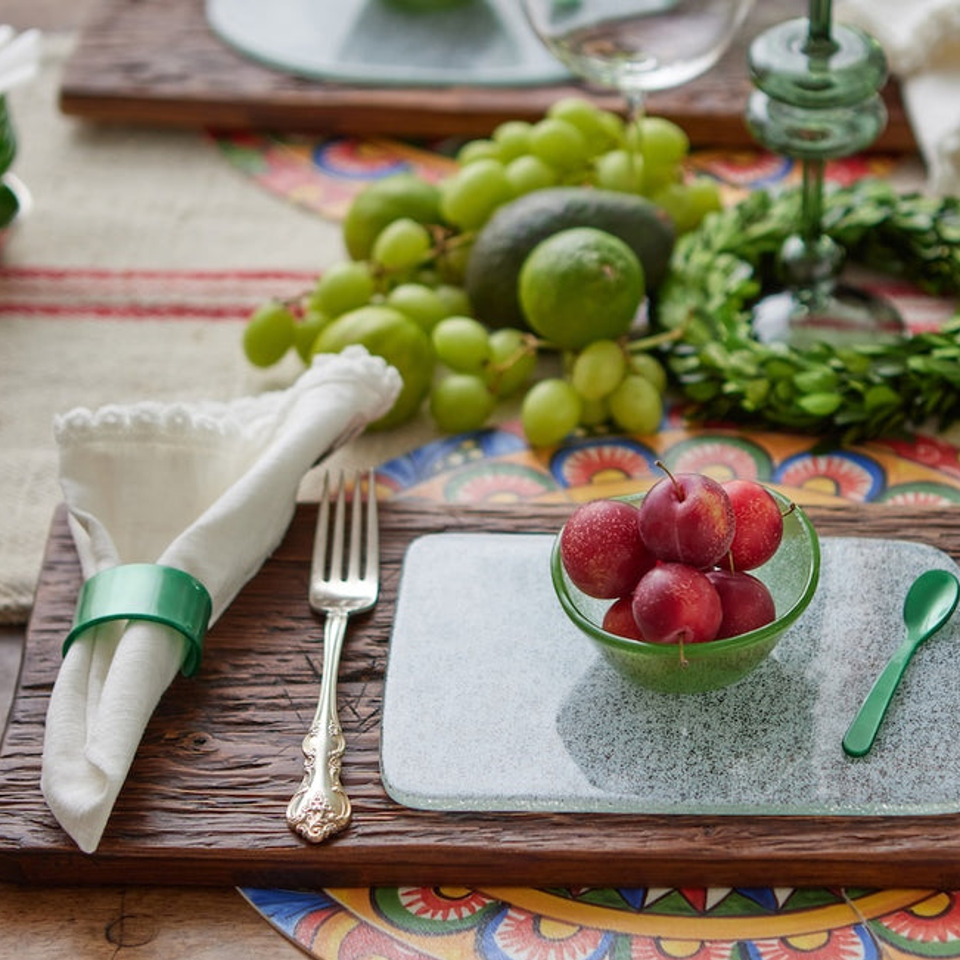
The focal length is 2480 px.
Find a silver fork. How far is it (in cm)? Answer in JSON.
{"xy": [336, 606], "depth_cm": 105.5}
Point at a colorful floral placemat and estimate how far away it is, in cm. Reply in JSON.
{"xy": [432, 160], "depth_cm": 142.1}
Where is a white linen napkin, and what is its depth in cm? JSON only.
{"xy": [186, 527], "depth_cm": 109.4}
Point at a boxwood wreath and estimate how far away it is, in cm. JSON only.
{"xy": [856, 370], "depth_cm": 119.2}
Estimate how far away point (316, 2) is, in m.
1.53
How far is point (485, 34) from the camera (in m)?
1.50
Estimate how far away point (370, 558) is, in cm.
107.8
